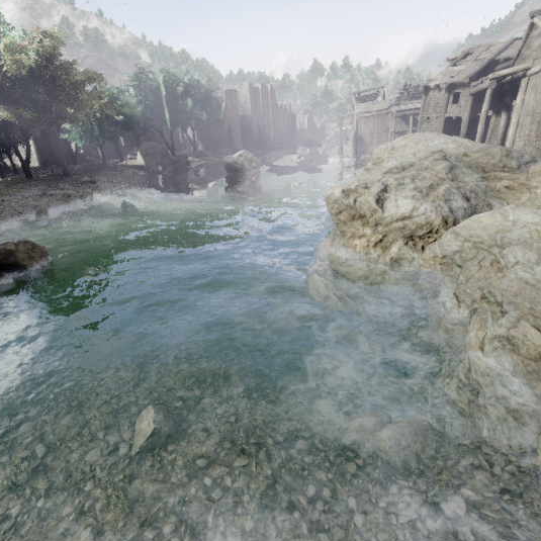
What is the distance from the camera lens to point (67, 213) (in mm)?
19672

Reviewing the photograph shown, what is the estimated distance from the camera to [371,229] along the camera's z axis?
32.1 feet

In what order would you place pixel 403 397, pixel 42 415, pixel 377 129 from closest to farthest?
pixel 42 415, pixel 403 397, pixel 377 129

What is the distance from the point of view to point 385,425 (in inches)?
209

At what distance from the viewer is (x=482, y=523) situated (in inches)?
151

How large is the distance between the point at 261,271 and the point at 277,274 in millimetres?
822

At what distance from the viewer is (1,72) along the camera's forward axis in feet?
76.7

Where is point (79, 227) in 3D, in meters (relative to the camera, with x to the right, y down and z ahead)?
(-10.85, -2.49, 18.17)

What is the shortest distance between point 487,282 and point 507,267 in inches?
18.0

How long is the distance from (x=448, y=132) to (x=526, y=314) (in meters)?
33.6

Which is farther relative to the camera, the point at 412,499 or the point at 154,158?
the point at 154,158

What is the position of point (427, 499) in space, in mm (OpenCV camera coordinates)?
(2055, 2994, 4360)

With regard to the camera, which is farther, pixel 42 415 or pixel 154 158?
pixel 154 158

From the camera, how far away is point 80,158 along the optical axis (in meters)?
47.9

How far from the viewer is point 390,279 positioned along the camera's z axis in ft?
31.1

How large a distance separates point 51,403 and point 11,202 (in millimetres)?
19345

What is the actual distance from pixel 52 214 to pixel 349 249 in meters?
18.1

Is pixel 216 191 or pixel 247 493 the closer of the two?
pixel 247 493

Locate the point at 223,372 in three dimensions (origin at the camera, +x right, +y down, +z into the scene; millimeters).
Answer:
(-1002, 2179, 6990)

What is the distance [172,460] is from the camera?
16.8 feet

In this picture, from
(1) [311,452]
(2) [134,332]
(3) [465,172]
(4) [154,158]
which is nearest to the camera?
(1) [311,452]

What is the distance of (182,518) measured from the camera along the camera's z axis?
433 cm

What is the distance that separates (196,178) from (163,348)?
108ft
